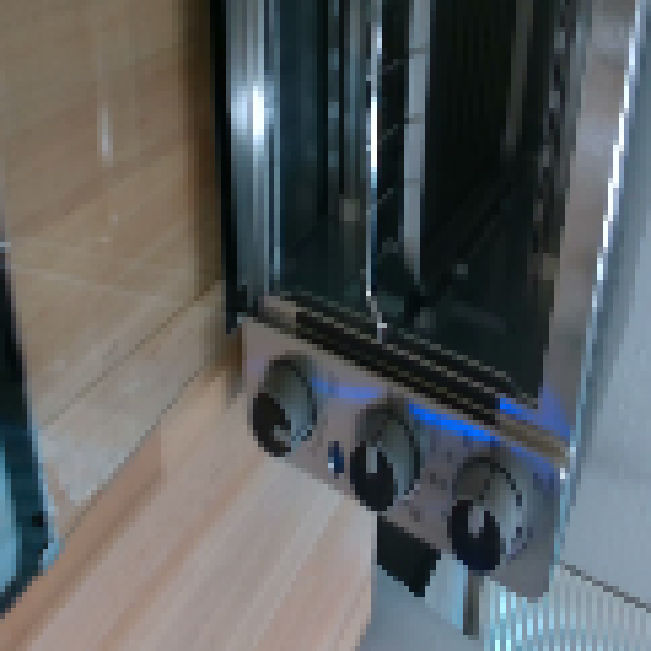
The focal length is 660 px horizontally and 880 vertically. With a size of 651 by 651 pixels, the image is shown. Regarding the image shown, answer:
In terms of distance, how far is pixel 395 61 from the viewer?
333 mm

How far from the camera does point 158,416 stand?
0.377m

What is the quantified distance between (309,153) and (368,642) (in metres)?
0.550

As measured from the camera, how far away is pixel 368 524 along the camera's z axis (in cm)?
71.2

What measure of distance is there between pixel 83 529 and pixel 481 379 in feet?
0.705

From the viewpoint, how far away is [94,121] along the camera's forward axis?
11.99 inches

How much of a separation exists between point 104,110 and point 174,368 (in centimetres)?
12.0

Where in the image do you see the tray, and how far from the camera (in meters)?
(384, 174), 0.360 meters

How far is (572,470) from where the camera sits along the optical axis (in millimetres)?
339

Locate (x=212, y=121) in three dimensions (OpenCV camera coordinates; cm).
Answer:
(-6.3, -8.6, 37.4)

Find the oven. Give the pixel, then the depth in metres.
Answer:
(519, 309), 0.389 metres

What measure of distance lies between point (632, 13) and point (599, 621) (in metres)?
0.979

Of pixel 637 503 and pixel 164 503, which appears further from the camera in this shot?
pixel 637 503

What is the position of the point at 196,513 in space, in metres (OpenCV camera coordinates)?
(-0.084, 0.092, 0.432)

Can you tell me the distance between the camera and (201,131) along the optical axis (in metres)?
0.368

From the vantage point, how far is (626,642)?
1.064 meters

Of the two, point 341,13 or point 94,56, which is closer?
point 94,56

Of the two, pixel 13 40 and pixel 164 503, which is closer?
pixel 13 40

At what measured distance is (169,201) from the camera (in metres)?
0.355
